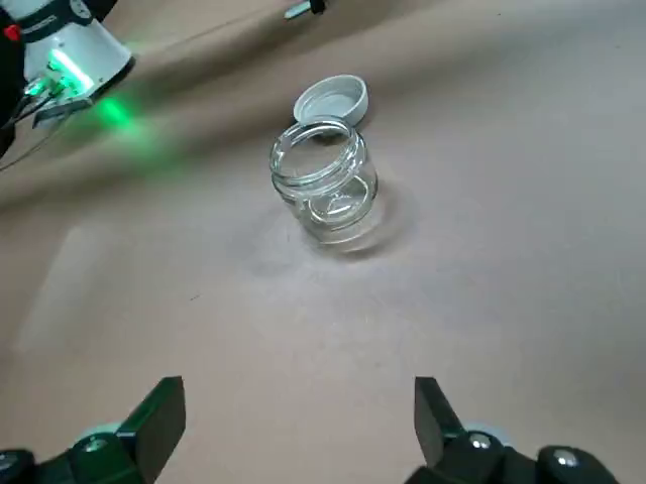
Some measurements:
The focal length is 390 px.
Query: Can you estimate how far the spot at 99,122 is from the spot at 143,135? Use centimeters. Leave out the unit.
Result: 16.6
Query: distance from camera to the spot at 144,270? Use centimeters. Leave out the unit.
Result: 41.2
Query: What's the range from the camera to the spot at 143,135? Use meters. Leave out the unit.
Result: 0.597
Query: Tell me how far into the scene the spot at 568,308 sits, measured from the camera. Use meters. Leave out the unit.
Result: 0.243
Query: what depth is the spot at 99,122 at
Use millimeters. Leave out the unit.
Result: 693
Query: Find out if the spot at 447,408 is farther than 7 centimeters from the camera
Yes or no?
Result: Yes
